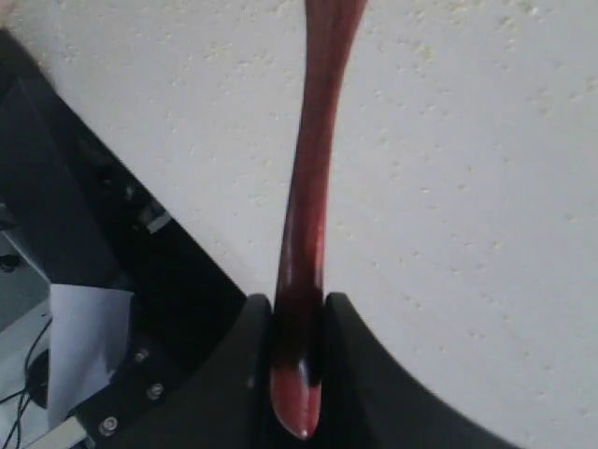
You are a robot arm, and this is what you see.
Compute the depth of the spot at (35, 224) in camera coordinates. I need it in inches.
18.4 in, roughly.
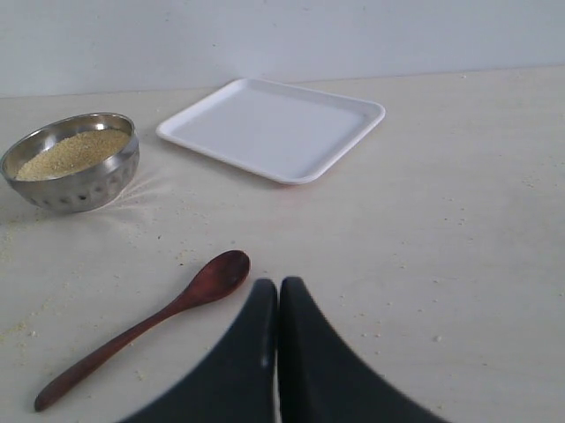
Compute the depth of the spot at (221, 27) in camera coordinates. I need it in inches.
25.1 in, roughly.
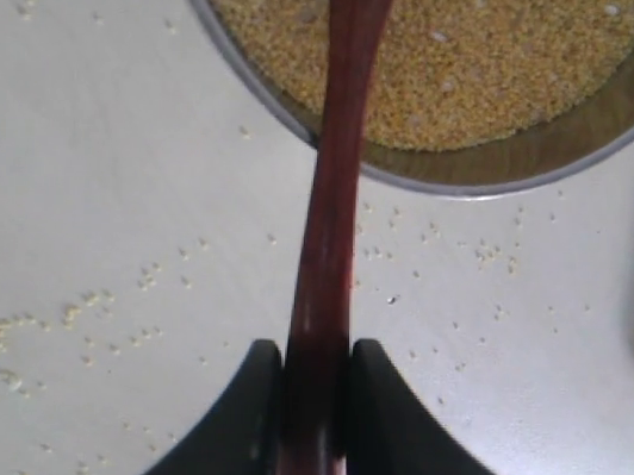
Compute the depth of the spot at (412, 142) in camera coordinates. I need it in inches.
5.5 in, roughly.
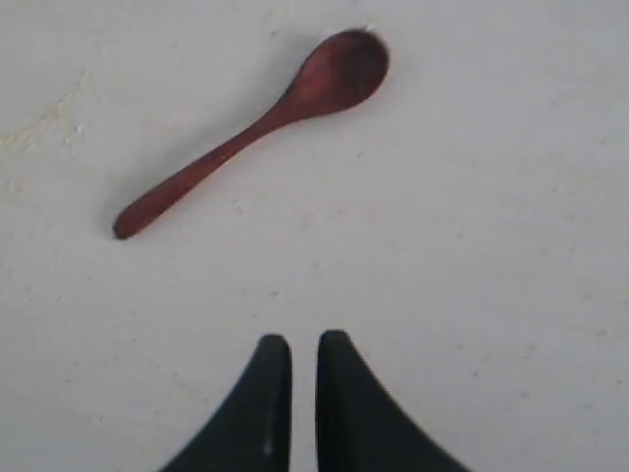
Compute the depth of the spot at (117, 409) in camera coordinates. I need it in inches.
12.2 in, roughly.
